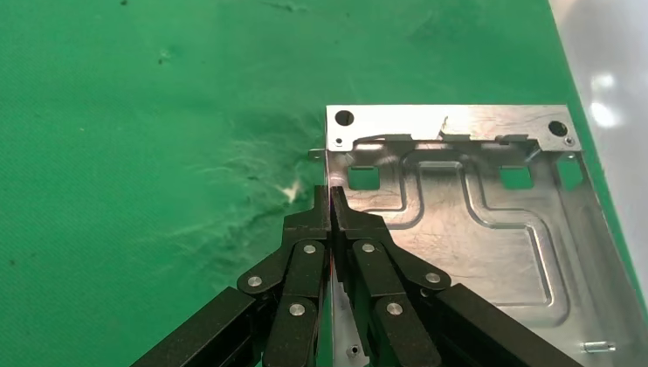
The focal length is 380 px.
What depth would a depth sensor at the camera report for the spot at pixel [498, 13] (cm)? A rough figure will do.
around 25 cm

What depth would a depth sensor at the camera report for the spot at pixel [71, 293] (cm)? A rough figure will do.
around 15 cm

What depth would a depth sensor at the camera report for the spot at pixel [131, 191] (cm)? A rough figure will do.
around 17 cm

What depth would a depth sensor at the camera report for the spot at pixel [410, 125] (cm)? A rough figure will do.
around 17 cm

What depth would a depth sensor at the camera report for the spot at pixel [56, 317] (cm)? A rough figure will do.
around 15 cm

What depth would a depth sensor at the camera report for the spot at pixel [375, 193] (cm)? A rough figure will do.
around 17 cm

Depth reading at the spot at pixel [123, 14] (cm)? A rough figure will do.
around 20 cm

